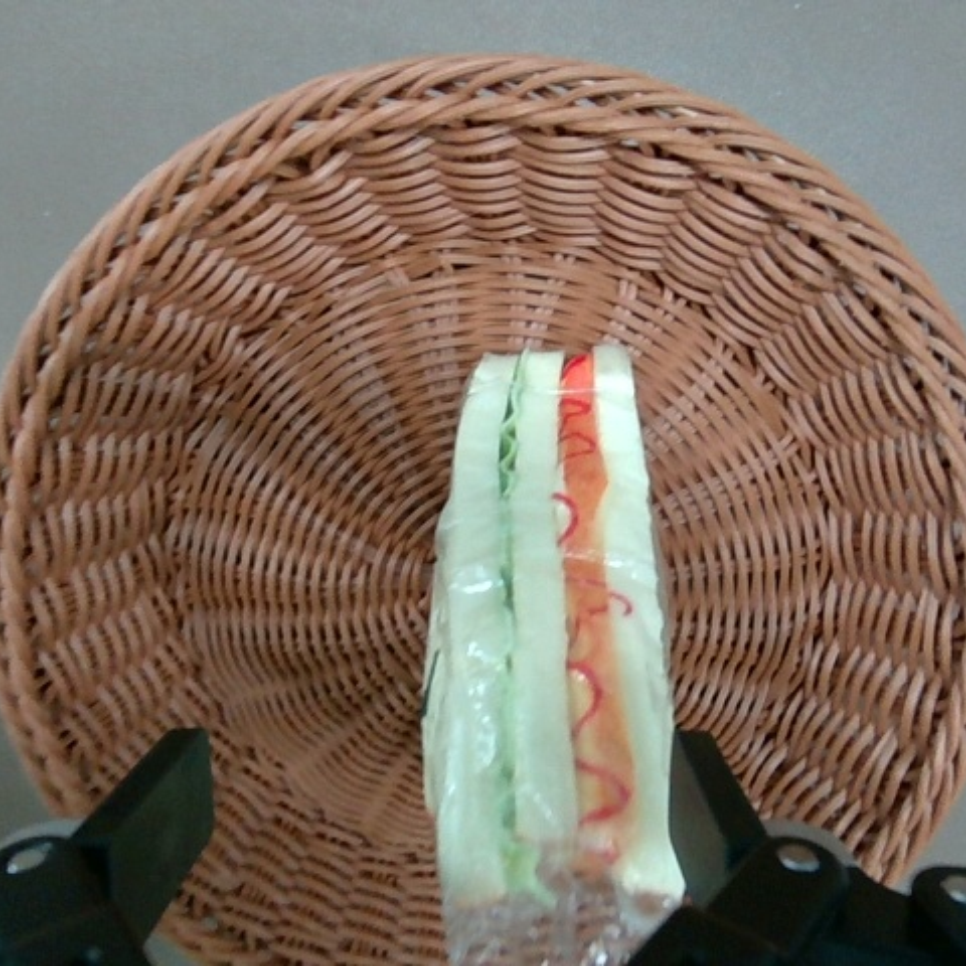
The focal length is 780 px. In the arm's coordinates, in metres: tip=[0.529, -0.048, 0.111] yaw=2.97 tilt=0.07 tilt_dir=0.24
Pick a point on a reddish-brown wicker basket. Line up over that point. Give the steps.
Reddish-brown wicker basket: pixel (210, 477)
Going straight down, the gripper lands at: (446, 743)
Offset right in the image ≈ -0.090 m
Offset up in the image ≈ 0.039 m
Image right, in the arm's axes = (cos(yaw), sin(yaw)) = (cos(2.97), sin(2.97)) = (-0.985, 0.171)
Image up, in the arm's axes = (-sin(yaw), cos(yaw)) = (-0.171, -0.985)
Move = offset right * image right + offset up * image up = -0.090 * (-0.985, 0.171) + 0.039 * (-0.171, -0.985) = (0.082, -0.054) m
Goal = tip + move = (0.529, -0.048) + (0.082, -0.054) = (0.611, -0.102) m
Length of the move = sqrt(0.082^2 + (-0.054)^2) = 0.098 m
Lined up before the move (within 0.02 m)? 0.098 >= 0.02, so no
